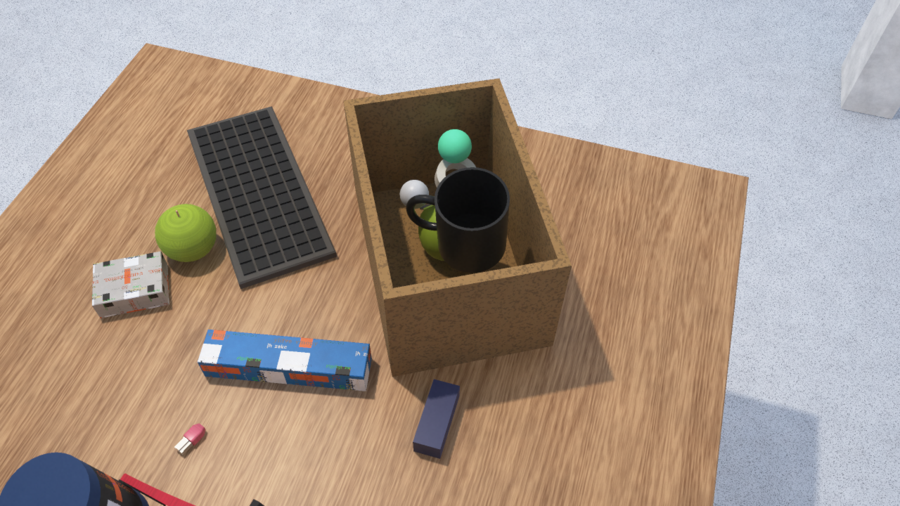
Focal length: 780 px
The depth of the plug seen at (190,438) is 34.0 in.
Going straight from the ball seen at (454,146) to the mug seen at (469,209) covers 3.2 in.
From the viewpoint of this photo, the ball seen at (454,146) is 37.9 in away.
